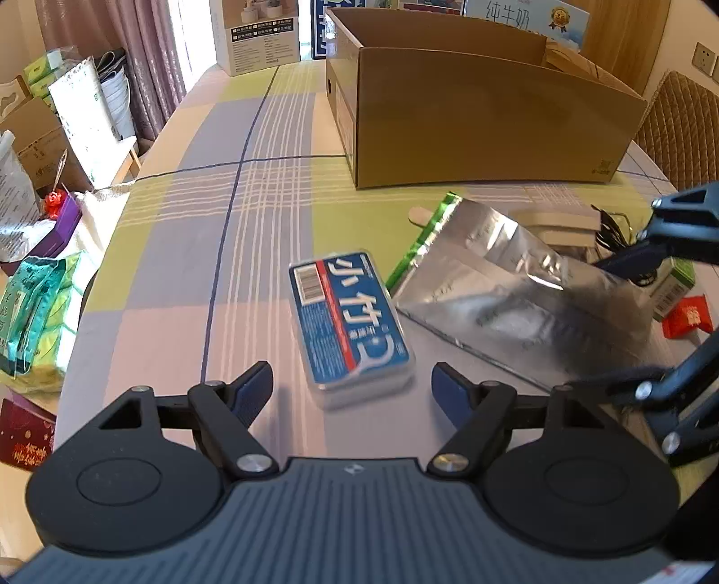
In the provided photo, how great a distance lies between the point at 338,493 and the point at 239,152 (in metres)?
0.350

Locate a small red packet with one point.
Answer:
(688, 316)

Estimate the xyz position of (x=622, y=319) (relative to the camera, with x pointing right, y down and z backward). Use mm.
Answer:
(153, 19, -145)

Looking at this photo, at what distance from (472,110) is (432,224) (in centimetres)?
11.4

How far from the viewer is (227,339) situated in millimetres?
201

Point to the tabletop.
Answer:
(189,252)

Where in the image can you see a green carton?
(674, 287)

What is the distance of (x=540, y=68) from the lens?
19.8 centimetres

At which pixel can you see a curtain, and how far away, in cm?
(148, 58), 100.4 cm

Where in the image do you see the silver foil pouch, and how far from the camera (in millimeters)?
(521,292), 170 millimeters

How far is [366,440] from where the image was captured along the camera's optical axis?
0.546 ft

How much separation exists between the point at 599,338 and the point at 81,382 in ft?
1.093

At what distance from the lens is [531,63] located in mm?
375

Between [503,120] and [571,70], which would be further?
[571,70]

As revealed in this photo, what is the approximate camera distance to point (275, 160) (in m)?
0.317

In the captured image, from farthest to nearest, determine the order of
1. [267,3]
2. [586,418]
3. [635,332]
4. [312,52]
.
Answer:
[312,52] > [267,3] > [635,332] > [586,418]

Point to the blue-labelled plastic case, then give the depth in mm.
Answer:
(348, 318), 174 mm

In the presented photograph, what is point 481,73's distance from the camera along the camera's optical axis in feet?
0.666

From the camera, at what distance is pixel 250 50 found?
0.444 metres

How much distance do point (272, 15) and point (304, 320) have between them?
0.533 metres

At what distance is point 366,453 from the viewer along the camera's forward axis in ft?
0.532

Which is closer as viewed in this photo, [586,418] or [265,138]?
[586,418]

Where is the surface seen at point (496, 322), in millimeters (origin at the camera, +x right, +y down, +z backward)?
(81, 20, -177)
